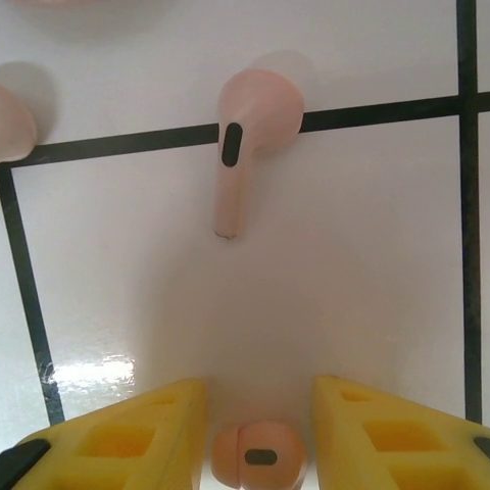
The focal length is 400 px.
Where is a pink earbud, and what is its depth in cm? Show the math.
Location: (255, 456)
Edge pixels: (211, 455), (305, 455)
Apparent size = 305 − 211 = 94 px
Real size ≈ 2.2 cm
Distance = focal length × real size ÷ apparent size = 400 × 2.2 ÷ 94 = 9.4 cm
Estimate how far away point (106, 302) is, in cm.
9.1
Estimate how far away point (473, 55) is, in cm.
8.1
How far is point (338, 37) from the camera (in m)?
0.08
